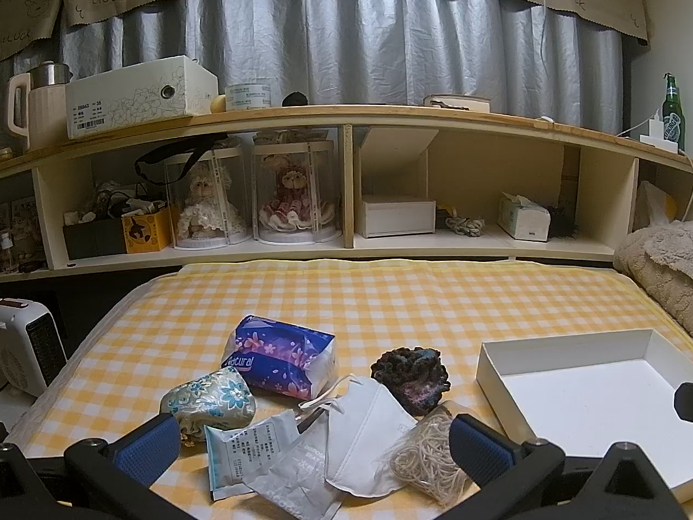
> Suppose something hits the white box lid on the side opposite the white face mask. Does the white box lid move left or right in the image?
Left
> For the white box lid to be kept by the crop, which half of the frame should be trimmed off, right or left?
Left
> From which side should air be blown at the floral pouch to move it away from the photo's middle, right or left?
Right
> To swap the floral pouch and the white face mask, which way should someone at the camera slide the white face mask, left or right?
Left
